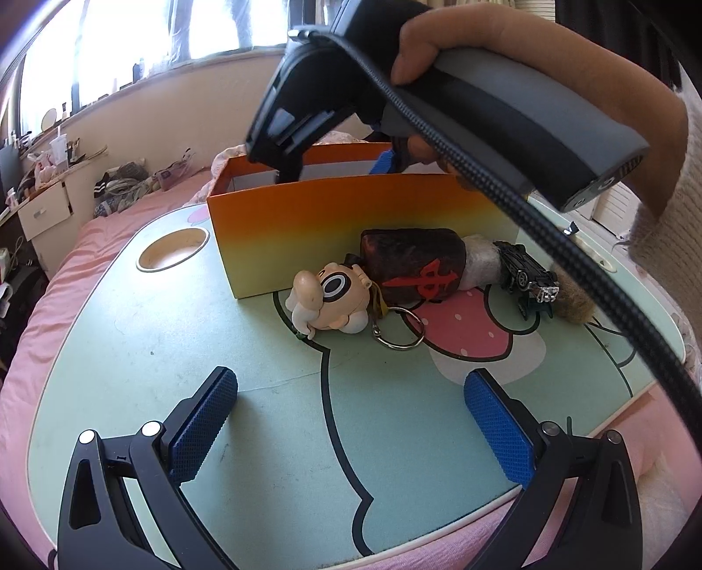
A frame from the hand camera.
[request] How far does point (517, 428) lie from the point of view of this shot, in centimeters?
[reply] 6.2 cm.
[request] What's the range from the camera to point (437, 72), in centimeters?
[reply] 8.5 cm.
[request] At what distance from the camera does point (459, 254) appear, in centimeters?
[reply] 14.1 cm.
